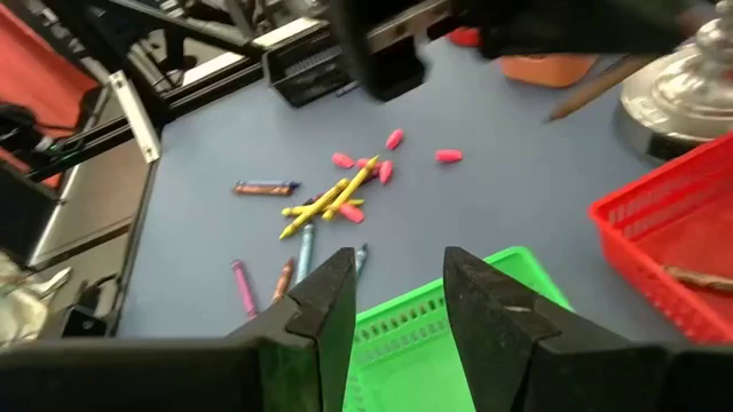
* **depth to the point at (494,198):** 33.3 cm.
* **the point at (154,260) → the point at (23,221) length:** 237.1 cm.
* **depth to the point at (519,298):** 7.2 cm.
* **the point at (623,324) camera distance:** 23.9 cm.
